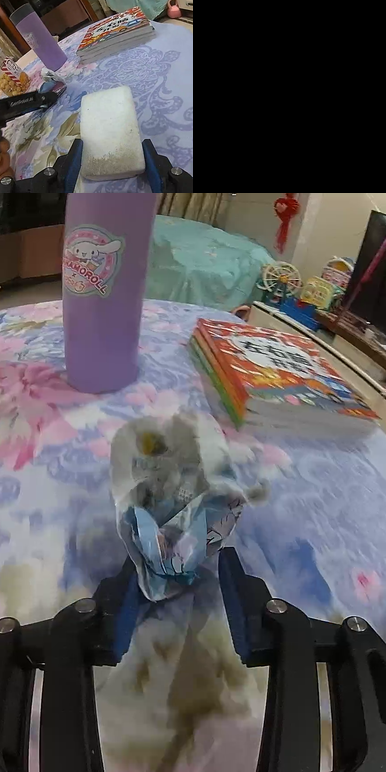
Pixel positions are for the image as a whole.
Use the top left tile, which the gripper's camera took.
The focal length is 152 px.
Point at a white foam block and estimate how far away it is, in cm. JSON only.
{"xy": [110, 129], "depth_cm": 11.6}
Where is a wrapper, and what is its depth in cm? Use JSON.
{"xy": [53, 76], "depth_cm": 25.9}
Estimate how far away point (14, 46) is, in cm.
220.0
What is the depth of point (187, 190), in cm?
5.7
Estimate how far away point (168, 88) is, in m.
0.155
